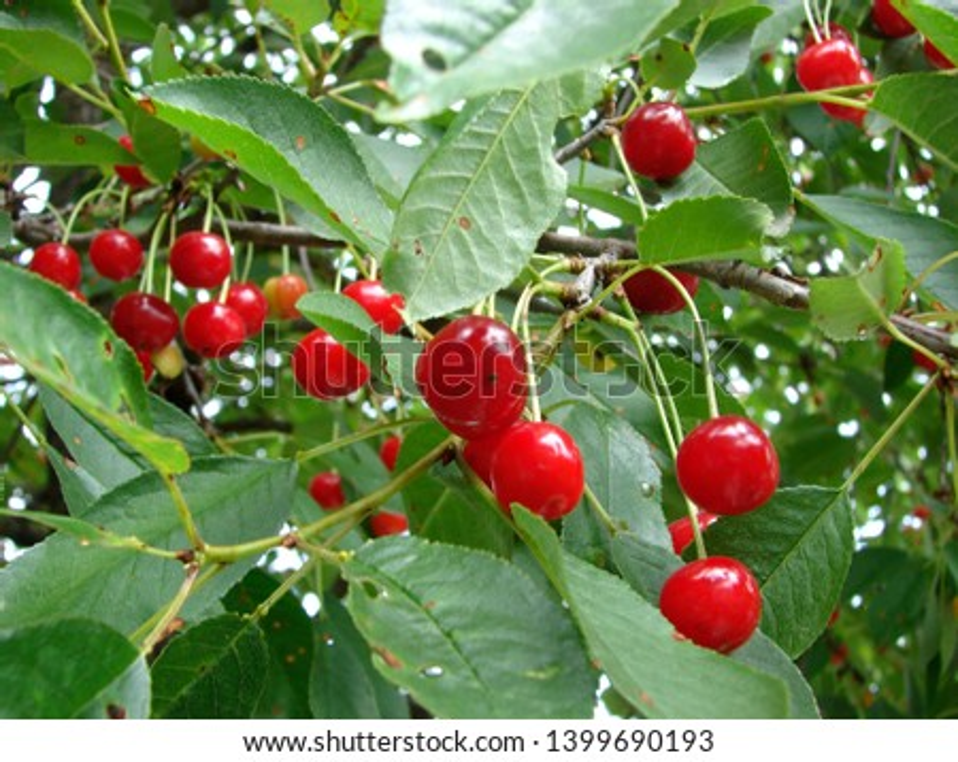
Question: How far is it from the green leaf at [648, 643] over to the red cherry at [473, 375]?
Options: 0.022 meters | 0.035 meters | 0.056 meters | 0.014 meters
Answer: 0.056 meters

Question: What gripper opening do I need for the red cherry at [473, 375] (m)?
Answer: 0.019 meters.

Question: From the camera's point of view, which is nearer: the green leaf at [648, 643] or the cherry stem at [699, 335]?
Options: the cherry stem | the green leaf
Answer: the green leaf

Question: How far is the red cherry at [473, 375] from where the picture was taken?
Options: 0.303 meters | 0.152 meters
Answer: 0.303 meters

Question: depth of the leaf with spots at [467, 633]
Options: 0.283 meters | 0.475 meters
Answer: 0.283 meters

